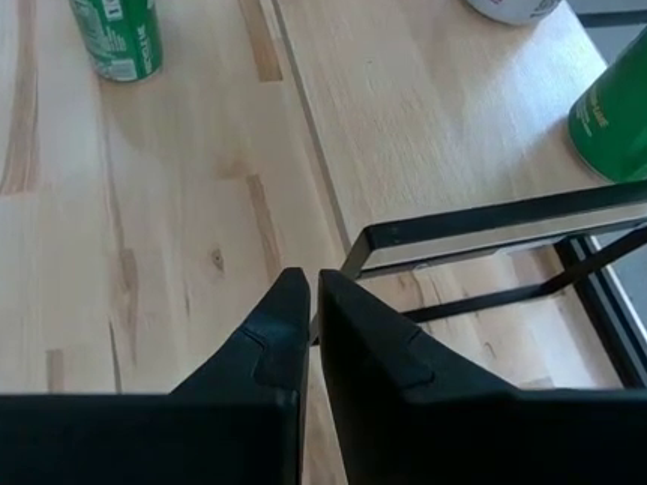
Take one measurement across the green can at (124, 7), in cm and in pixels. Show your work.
Actual size ≈ 6.0 cm
Edges: (76, 16), (154, 2)
Size in pixels = √((154 - 76)² + (16 - 2)²) = 79 px
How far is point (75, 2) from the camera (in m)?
0.36
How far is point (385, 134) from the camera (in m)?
0.26
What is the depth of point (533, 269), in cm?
39.3
